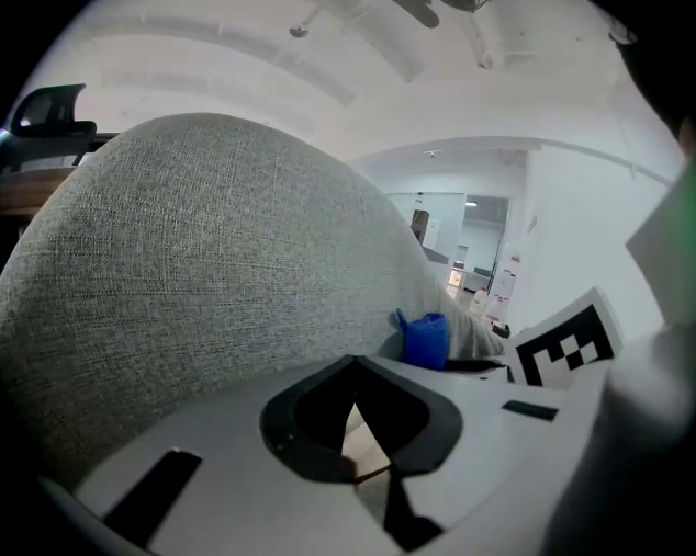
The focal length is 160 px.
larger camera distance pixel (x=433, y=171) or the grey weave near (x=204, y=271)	pixel (x=433, y=171)
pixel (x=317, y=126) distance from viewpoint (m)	3.16
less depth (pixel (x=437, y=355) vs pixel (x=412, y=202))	pixel (x=437, y=355)
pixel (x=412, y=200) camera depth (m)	3.58
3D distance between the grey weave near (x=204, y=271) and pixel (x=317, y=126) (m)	4.85
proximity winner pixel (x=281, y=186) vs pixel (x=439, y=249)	pixel (x=281, y=186)
